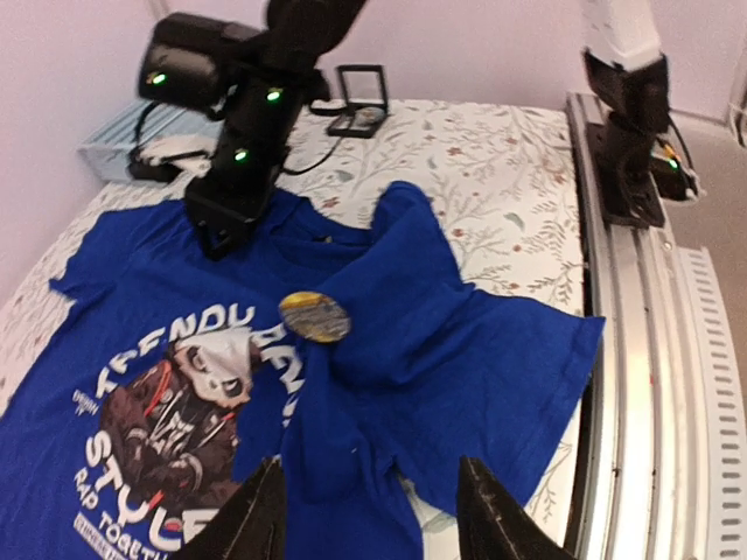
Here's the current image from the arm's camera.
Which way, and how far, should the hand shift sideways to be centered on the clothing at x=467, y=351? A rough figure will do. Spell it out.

Right: seven centimetres

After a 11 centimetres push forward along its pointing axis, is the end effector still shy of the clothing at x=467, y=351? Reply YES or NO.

YES

